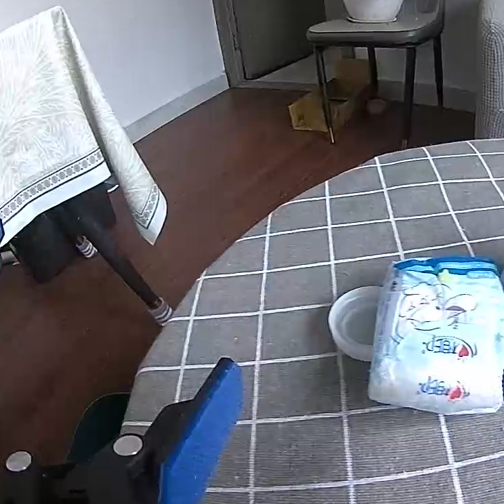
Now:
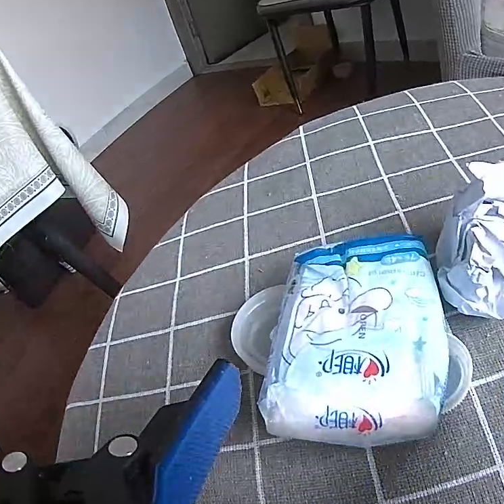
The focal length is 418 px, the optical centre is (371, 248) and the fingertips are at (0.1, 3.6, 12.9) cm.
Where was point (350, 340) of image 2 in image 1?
[447, 329]
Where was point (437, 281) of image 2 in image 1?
out of view
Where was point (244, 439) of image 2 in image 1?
[333, 409]
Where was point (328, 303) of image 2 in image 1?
[426, 301]
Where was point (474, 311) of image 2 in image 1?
out of view
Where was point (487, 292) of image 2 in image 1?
out of view
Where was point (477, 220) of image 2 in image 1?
out of view
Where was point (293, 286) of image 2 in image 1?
[394, 286]
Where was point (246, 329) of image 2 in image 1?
[340, 318]
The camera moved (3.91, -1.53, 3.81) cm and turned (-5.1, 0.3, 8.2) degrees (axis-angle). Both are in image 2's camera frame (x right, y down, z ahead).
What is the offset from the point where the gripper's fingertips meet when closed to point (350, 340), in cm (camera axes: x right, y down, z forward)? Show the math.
In image 1: (447, 329)
Lens distortion: small
Corrected for the turn = (447, 329) rotated by (5.1, -0.3, -8.2) degrees = (452, 280)
Parallax in x = 452 − 350 = 102 px
Pixels from centre = 452 − 371 = 81 px
Depth = (focal length × move right − pixels from centre × move ahead) ÷ parallax = (418 × 3.91 − 81 × 3.81) ÷ 102 = (1634.38 − 308.61) ÷ 102 = 1325.77 ÷ 102 = 13.0 cm
Right of the camera = (x − centre x) × depth ÷ focal length = (350 − 371) × 13.0 ÷ 418 = -0.7 cm
Down from the camera = (y − centre y) × depth ÷ focal length = (340 − 248) × 13.0 ÷ 418 = 2.9 cm
Offset = (right, down, depth) − fingertips = (-0.7, 2.9, 13.0) − (0.1, 3.6, 12.9) = (-0.8, -0.7, 0.1) cm
Between the fingers? yes
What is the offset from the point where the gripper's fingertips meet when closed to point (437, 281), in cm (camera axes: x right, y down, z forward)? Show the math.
In image 1: out of view, so can't triangulate
Depth by eye ≈ 15.4 cm
Right of the camera = (x − centre x) × depth ÷ focal length = (437 − 371) × 15.4 ÷ 418 = 2.4 cm
Down from the camera = (y − centre y) × depth ÷ focal length = (281 − 248) × 15.4 ÷ 418 = 1.2 cm
Offset = (right, down, depth) − fingertips = (2.4, 1.2, 15.4) − (0.1, 3.6, 12.9) = (2.3, -2.4, 2.5) cm
Between the fingers? no
